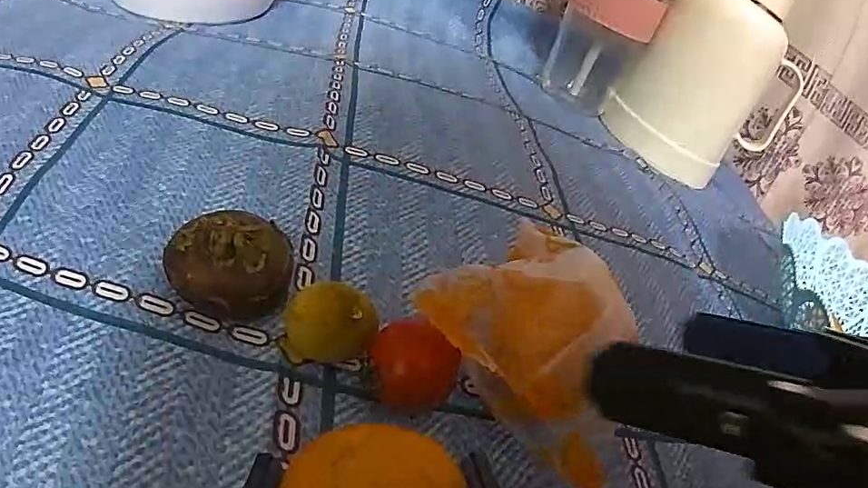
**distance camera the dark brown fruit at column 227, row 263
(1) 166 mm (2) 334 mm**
(1)

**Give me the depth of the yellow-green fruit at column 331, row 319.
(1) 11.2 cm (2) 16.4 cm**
(2)

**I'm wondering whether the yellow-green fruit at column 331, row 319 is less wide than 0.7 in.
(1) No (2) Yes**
(1)

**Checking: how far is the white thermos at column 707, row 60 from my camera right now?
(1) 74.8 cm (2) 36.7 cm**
(2)

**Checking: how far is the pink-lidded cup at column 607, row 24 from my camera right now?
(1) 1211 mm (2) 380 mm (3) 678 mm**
(2)

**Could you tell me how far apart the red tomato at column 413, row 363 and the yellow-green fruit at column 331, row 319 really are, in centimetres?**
2.7 cm.

